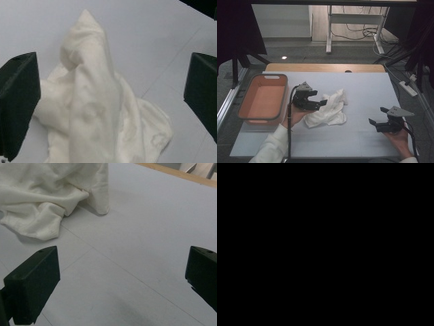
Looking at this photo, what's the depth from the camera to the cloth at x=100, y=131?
15.6 cm
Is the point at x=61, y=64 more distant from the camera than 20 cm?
Yes
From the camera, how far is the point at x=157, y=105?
28.4 cm
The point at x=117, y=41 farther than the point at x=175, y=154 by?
10.0 cm
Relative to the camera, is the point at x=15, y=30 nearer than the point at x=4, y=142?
No
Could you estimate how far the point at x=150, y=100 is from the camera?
28.9 cm
